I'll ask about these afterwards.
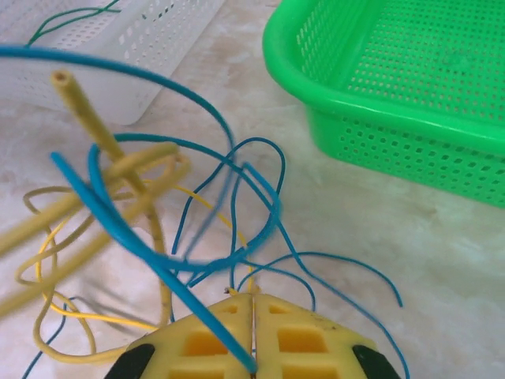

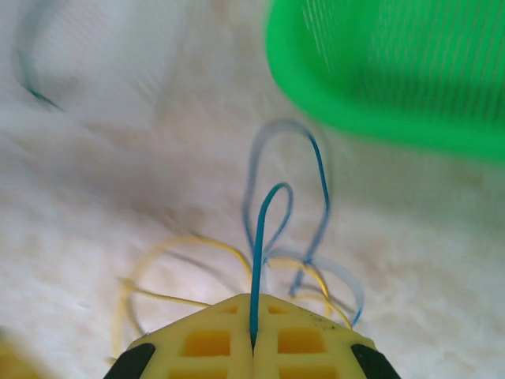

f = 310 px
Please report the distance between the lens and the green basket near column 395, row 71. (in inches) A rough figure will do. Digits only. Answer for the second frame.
9

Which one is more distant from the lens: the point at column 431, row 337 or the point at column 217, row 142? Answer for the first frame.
point at column 217, row 142

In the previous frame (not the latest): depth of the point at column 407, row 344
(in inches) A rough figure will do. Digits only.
7

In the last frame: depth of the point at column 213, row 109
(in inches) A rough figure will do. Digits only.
11

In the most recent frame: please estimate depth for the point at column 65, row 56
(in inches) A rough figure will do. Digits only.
14

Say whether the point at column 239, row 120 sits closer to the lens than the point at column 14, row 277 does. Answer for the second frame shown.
Yes.

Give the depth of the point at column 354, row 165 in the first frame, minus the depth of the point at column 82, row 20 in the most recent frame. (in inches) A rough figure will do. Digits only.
-4

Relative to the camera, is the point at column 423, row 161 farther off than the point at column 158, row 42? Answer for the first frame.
No.

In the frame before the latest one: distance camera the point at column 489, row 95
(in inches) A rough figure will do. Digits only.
11

